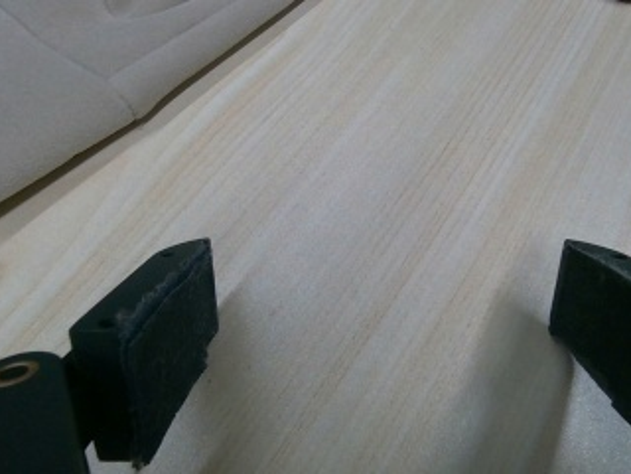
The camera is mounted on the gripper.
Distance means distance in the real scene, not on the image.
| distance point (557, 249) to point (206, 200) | 3.9 inches |
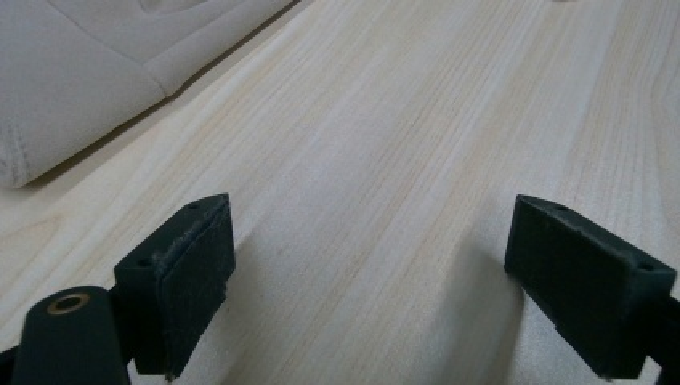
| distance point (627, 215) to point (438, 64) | 3.4 inches |
